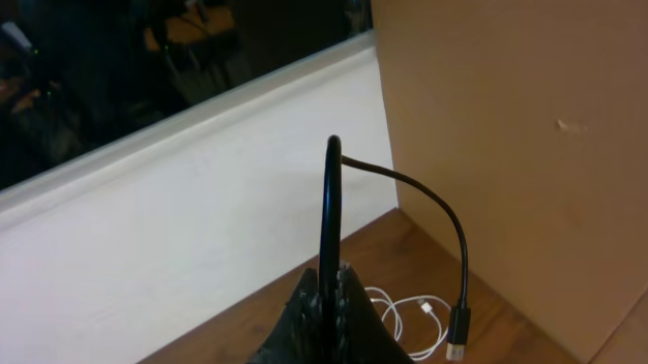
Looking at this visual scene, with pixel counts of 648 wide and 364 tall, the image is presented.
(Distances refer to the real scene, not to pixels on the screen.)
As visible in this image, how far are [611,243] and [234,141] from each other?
474 millimetres

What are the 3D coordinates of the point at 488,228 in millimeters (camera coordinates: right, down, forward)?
(252, 71, 519)

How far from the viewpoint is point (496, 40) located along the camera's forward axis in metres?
0.344

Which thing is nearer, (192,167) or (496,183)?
(496,183)

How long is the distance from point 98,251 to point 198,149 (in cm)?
20.5

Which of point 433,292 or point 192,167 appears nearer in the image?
point 192,167

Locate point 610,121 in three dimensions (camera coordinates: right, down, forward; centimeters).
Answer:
(24.8, -5.3, 29.2)

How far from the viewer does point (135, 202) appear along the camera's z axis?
46.8 centimetres

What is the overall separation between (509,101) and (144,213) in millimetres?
497

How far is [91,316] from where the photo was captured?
1.700 ft

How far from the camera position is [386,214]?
0.767 metres

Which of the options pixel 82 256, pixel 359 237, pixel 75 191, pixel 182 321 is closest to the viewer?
pixel 75 191

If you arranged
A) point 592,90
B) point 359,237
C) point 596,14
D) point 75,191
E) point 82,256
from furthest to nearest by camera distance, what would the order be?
point 359,237 > point 82,256 > point 75,191 > point 592,90 > point 596,14

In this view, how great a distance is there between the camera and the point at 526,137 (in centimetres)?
37.3

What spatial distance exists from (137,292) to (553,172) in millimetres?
610

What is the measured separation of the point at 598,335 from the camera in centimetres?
43.3

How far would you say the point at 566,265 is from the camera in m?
0.418

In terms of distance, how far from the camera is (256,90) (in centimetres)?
50.0

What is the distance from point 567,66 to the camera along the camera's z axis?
297mm

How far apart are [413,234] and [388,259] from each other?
0.267 ft

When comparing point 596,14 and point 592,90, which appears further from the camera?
point 592,90

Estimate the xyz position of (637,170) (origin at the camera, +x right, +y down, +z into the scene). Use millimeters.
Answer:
(272, -10, 293)

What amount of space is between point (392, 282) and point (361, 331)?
0.613m
